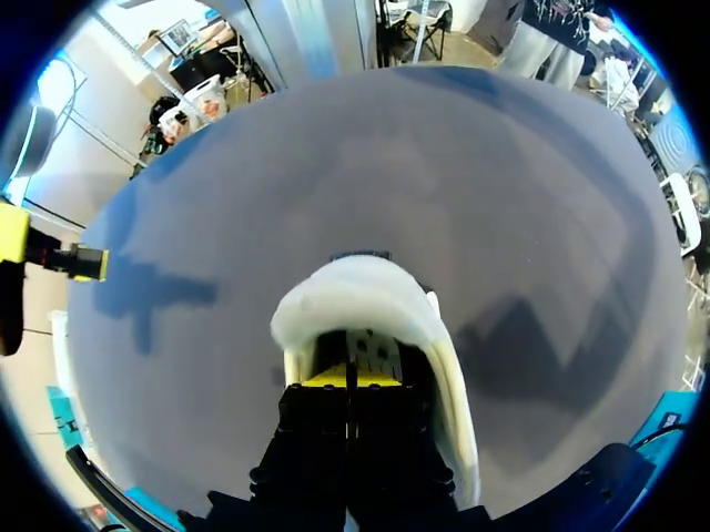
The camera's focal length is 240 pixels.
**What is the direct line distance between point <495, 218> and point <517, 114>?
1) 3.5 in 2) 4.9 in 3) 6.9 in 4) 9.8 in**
3) 6.9 in

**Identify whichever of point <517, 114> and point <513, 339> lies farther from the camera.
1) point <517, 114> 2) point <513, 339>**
1) point <517, 114>

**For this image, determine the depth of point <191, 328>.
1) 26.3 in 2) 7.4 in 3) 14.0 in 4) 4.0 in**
2) 7.4 in

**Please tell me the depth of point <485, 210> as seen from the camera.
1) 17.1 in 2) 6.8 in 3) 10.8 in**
2) 6.8 in

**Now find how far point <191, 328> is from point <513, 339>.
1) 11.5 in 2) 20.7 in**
1) 11.5 in

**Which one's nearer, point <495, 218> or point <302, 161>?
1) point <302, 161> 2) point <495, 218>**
2) point <495, 218>

